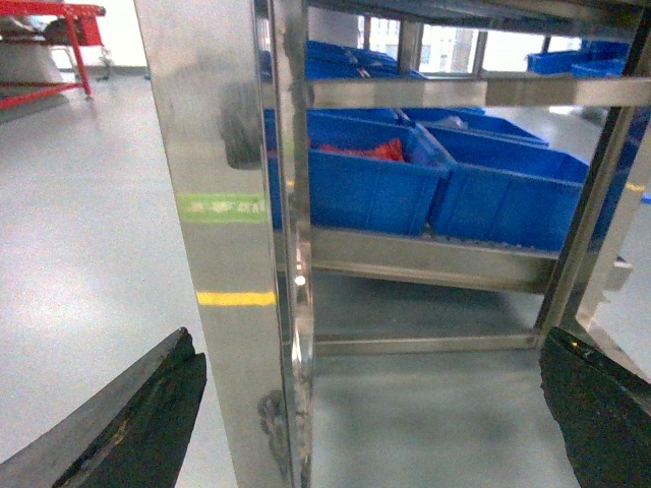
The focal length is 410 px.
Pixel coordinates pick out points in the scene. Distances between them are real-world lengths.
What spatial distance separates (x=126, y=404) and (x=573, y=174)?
1.296 meters

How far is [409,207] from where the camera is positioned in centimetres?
88.4

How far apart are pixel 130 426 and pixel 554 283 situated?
38.45 inches

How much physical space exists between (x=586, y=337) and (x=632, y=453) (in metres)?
0.879

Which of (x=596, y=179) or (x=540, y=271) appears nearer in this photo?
(x=596, y=179)

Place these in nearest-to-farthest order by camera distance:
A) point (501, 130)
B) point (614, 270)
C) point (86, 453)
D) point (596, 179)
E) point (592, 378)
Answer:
point (86, 453)
point (592, 378)
point (596, 179)
point (614, 270)
point (501, 130)

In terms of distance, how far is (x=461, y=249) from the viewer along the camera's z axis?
2.914 feet

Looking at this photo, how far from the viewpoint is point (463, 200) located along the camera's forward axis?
886 millimetres

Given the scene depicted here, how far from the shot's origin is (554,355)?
0.311 feet

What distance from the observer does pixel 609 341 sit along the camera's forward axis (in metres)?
0.783

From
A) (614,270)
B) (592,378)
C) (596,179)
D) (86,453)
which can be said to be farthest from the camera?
(614,270)

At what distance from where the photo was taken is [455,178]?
0.852 meters

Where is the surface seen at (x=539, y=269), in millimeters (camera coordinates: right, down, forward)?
(474, 40, 928)

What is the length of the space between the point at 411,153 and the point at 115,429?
1.089m

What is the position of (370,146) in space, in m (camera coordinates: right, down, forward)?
(0.107, -0.292, 1.128)

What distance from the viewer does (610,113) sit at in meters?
0.724

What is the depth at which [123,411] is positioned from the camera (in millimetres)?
70

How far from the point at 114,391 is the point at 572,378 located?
0.307 feet

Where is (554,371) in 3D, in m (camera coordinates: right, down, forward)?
(0.053, 0.028, 0.095)

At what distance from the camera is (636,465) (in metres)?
0.071

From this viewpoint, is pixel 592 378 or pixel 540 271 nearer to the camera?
pixel 592 378

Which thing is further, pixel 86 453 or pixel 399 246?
pixel 399 246

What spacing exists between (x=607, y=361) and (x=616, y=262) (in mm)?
1042
